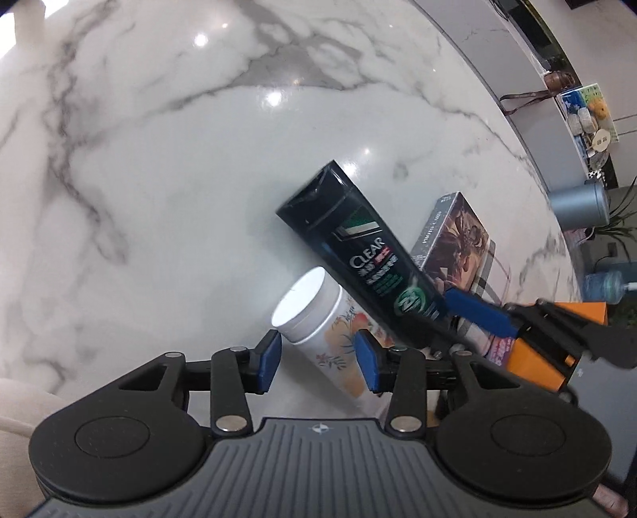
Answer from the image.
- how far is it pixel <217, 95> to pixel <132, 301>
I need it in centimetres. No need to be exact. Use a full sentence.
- The distance of pixel <217, 95> from pixel <132, 301> is about 13 cm.
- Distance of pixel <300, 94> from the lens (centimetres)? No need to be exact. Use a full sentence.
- The estimated depth of pixel <300, 94> from the camera is 18 cm.
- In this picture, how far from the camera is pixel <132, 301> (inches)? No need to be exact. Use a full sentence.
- From the viewpoint of this photo, pixel <132, 301> is 5 in away.
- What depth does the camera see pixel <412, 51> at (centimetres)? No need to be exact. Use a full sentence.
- Pixel <412, 51> has a depth from the camera of 25 cm.
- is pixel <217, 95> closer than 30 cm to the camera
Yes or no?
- yes
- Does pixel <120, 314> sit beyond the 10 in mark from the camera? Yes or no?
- no
